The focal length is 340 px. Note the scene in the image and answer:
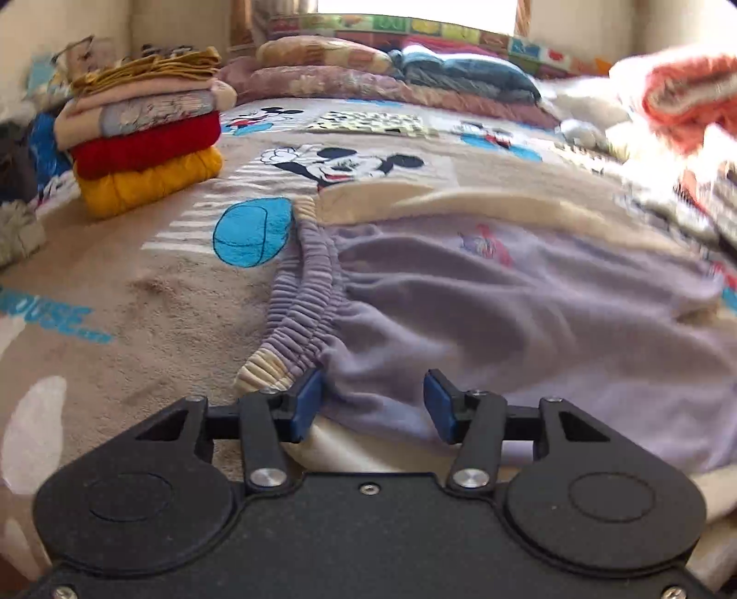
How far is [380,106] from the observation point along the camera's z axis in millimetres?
975

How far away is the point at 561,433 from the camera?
7.0 centimetres

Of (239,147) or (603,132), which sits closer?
(239,147)

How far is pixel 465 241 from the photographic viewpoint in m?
0.270

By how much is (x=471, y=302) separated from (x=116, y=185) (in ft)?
1.254

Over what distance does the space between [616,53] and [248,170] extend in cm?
210.8

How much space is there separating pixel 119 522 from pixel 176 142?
0.410 meters

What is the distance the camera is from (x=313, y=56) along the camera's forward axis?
3.626 feet

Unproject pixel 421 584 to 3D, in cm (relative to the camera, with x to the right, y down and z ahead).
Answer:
(0.7, 4.2, 3.6)

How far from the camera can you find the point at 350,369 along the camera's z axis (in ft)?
0.515

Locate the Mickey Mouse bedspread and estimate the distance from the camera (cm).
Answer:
[138, 295], 20.4 cm

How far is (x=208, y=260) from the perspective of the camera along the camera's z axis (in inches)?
9.48

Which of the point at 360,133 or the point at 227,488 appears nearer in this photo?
the point at 227,488

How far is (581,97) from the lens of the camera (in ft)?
3.252

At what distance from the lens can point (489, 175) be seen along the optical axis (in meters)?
0.459

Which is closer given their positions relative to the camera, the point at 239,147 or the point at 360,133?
the point at 239,147

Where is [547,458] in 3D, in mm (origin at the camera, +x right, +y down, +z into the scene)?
(38, 35, 61)

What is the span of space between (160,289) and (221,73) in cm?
144.8
